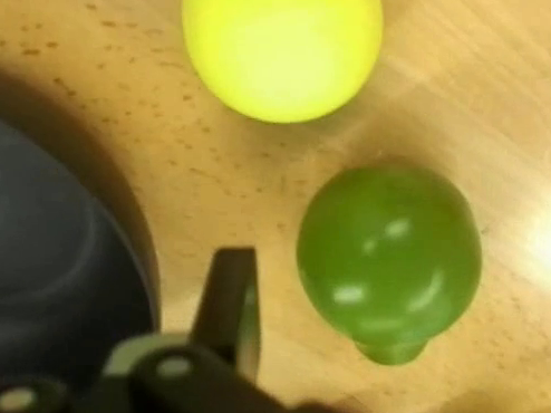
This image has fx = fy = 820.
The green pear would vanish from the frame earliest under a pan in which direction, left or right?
left
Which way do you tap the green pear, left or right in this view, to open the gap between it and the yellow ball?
right
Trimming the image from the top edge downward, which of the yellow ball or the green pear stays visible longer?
the green pear
